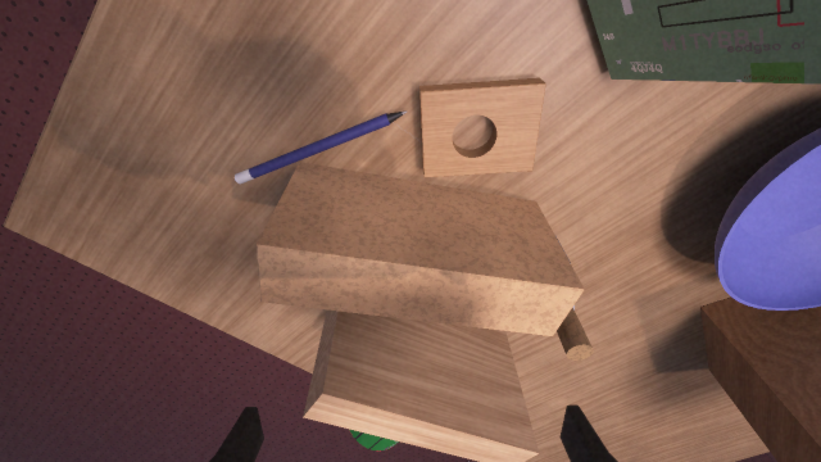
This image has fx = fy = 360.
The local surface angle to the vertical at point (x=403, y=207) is 0°.
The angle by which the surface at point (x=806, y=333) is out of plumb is 0°.
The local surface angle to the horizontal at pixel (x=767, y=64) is 68°.
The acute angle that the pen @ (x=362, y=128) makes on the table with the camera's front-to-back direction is 69°.
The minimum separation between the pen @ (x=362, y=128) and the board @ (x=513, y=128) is 0.8 cm.
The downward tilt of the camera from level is 53°.
